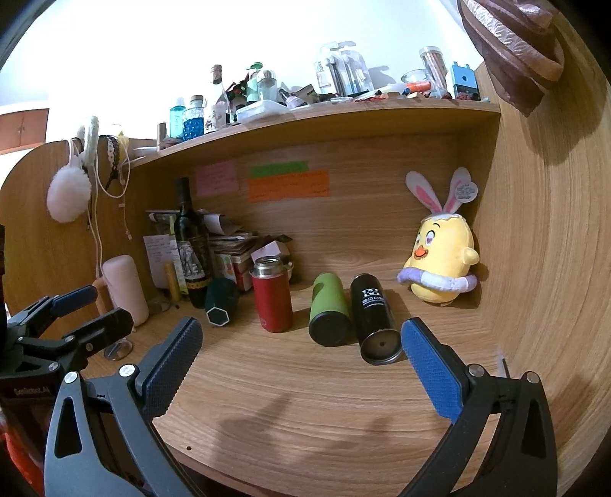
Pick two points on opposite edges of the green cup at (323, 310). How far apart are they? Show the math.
True size ≈ 6.3 cm
Edges: (309, 313), (349, 306)
Size in pixels = √((349 - 309)² + (313 - 306)²) = 41 px
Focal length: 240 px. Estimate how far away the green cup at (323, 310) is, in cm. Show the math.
Depth = focal length × true size / size in pixels = 240 × 6.3 / 41 = 36.9 cm
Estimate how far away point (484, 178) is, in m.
0.32
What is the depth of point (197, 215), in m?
0.48
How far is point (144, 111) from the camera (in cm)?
63.2
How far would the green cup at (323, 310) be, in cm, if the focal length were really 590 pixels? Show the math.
Depth = focal length × true size / size in pixels = 590 × 6.3 / 41 = 90.7 cm
